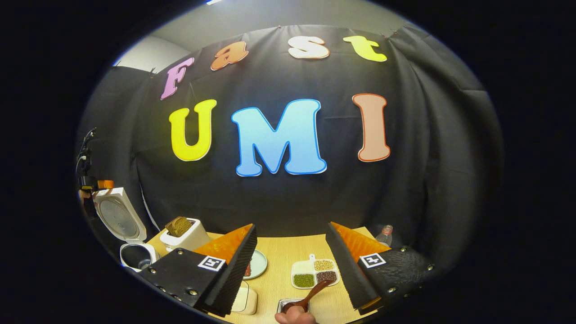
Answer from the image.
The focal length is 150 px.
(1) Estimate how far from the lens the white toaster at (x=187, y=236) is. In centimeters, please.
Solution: about 35.0cm
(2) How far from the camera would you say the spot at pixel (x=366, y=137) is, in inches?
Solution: about 18.2in
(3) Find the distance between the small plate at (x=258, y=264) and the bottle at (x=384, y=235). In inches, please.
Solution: about 16.8in
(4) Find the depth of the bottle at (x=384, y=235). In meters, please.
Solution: about 0.273m
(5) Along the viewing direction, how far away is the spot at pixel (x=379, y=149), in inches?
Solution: about 18.3in
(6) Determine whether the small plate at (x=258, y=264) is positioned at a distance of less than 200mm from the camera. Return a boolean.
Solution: false
